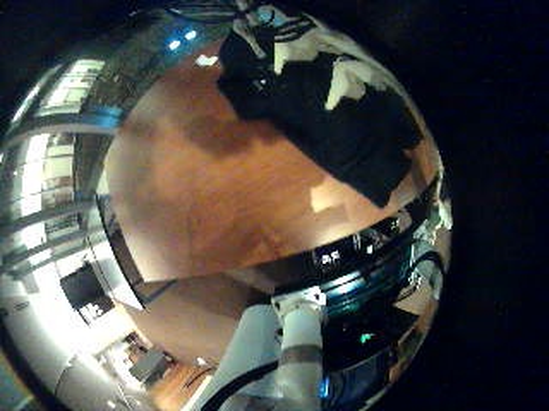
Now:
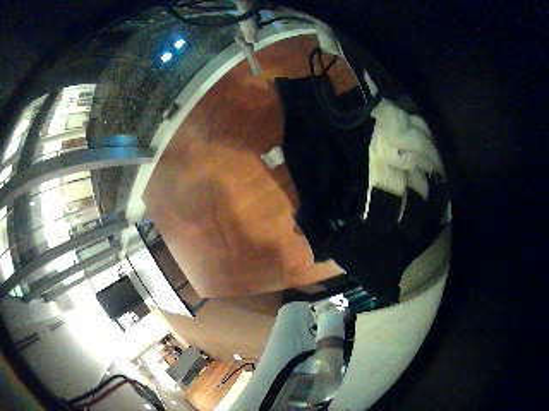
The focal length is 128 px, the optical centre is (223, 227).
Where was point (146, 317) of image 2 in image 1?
[110, 312]
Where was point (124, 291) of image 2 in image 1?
[87, 281]
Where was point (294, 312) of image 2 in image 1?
[258, 315]
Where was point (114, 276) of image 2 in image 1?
[77, 263]
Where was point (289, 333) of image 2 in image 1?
[251, 338]
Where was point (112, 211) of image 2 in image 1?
[84, 189]
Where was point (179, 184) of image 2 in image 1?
[135, 137]
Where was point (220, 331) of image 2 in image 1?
[182, 332]
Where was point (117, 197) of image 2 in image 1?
[90, 174]
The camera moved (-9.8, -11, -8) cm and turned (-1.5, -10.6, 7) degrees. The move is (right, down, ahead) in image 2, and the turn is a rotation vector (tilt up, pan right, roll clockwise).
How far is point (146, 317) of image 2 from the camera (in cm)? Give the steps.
In image 1: (110, 312)
Lens distortion: too large to triangulate
Depth by eye ≈ 440.3 cm
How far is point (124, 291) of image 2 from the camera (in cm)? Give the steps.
In image 1: (87, 281)
Lens distortion: too large to triangulate
Depth by eye ≈ 333.8 cm
